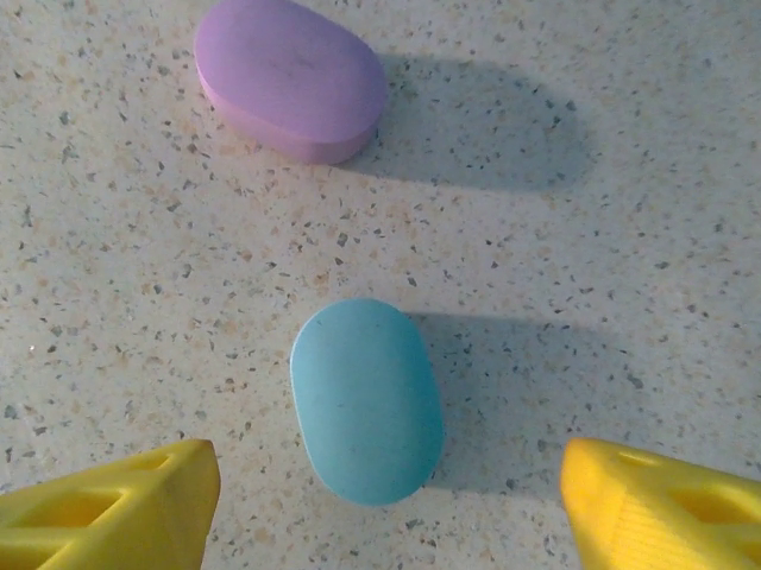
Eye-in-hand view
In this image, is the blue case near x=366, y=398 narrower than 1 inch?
nope

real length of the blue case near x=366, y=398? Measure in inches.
around 2.3 inches

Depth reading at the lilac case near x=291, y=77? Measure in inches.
around 5.4 inches

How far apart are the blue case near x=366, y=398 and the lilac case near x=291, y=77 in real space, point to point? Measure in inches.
around 3.8 inches

